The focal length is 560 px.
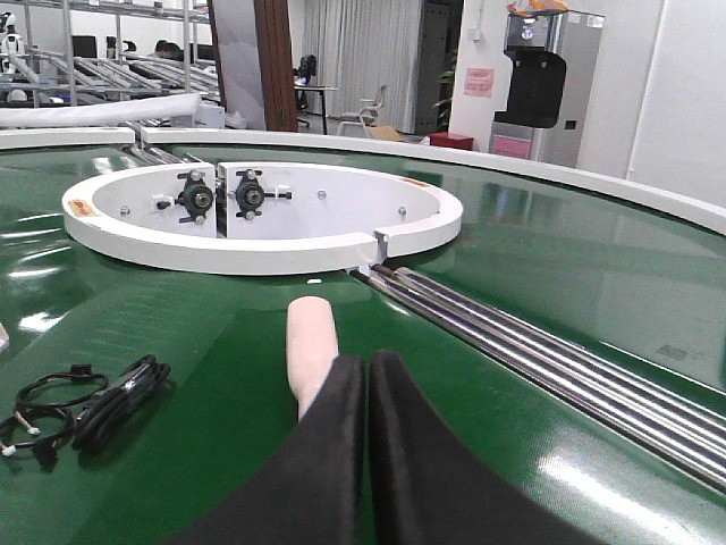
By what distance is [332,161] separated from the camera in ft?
5.059

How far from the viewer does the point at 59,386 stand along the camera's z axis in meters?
0.441

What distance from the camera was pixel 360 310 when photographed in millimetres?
617

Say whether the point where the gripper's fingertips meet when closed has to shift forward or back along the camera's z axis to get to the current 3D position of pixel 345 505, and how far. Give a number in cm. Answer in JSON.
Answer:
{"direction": "back", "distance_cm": 5.5}

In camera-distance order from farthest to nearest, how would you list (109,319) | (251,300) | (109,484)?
(251,300), (109,319), (109,484)

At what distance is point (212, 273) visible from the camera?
0.667 m

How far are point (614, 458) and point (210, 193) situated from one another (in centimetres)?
89.2

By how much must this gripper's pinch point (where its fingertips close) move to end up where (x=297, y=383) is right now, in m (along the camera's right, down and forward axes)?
(-0.044, 0.056, 0.249)

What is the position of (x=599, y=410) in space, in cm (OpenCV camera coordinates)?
(19.2, 12.9, 46.3)

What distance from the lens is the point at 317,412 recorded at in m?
0.092

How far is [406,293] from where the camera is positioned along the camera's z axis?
0.671m

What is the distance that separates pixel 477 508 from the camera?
0.210 ft

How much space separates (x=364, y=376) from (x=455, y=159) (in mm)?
1589

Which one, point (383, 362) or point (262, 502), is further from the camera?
point (383, 362)

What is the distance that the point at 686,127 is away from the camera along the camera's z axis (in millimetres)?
3219

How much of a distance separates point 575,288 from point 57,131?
4.289ft

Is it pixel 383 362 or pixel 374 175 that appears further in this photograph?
pixel 374 175

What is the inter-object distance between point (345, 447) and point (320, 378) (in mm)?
296

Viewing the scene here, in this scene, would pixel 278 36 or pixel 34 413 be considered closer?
pixel 34 413

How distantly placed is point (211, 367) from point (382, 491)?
0.418 meters

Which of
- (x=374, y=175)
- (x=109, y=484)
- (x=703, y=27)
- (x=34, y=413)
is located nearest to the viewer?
(x=109, y=484)

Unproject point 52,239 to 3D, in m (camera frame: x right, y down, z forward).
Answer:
(-0.419, -0.019, 0.756)

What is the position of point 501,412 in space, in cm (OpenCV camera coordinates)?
(11.0, 12.8, 45.1)

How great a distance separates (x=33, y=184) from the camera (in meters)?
1.034

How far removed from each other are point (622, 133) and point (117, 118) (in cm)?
291.6

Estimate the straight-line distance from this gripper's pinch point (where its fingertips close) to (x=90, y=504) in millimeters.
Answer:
289

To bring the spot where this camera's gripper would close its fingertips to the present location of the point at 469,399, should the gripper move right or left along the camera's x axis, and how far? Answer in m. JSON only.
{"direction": "right", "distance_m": 0.086}
